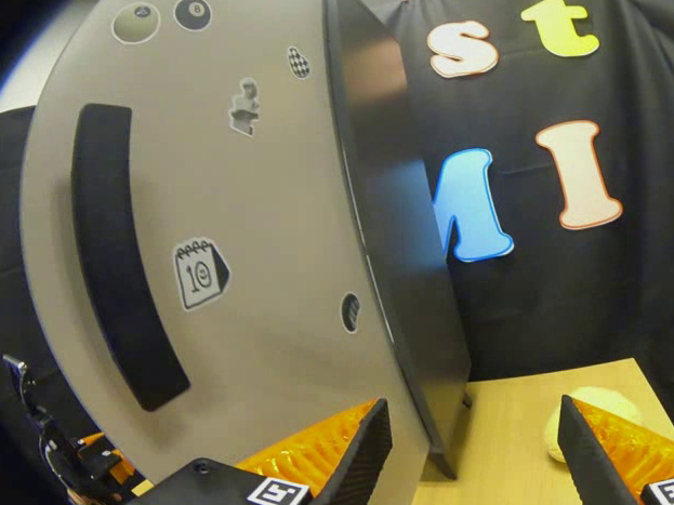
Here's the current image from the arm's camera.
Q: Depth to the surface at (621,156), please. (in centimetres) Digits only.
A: 56.6
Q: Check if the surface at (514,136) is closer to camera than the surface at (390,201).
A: no
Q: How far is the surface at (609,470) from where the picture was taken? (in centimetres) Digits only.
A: 5.7
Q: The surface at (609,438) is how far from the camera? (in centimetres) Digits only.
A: 7.4
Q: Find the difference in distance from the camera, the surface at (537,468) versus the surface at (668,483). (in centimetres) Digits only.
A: 33.1
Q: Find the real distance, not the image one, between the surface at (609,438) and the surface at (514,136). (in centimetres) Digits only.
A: 79.9
